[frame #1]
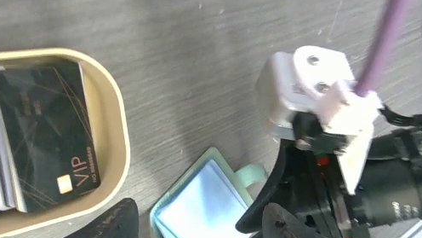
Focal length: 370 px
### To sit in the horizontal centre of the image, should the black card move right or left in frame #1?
right

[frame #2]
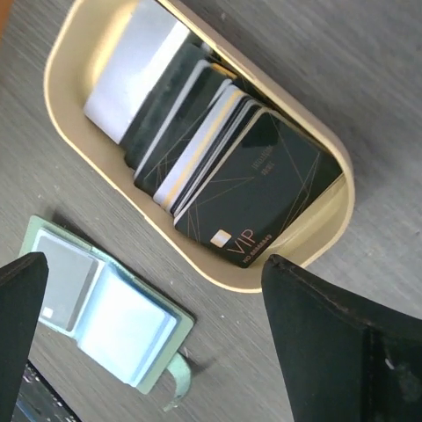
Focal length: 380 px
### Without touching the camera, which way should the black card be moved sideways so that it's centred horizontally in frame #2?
left

